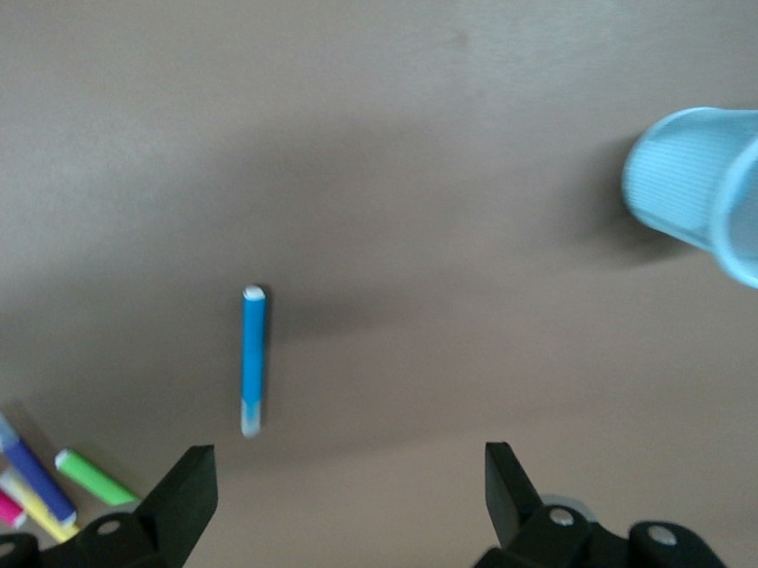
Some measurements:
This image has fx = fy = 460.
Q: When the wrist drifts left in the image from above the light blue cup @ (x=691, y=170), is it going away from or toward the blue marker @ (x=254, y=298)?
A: Toward
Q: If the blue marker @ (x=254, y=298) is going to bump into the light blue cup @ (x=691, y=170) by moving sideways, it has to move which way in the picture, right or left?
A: Right
